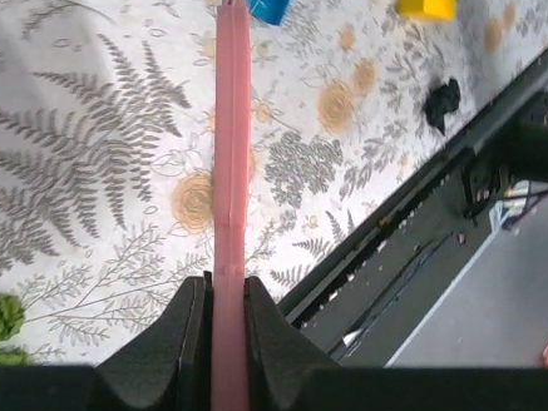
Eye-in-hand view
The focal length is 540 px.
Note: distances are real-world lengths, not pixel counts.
(1) Give an estimate of the distance between the spot at pixel (518,389) and the spot at pixel (75,92).
Solution: 289 millimetres
(2) Work out how much farther the spot at pixel (497,356) lies from the camera than the spot at pixel (371,236) does.
Solution: 238 millimetres
(3) Quick one: depth of the spot at pixel (11,154)?
Solution: 267 millimetres
(4) Tell me which of the spot at pixel (75,92) and the spot at pixel (454,335) sits nearer to the lens.
Solution: The spot at pixel (75,92)
(5) Is the spot at pixel (285,5) in excess of 170 millimetres from the lens?
Solution: Yep
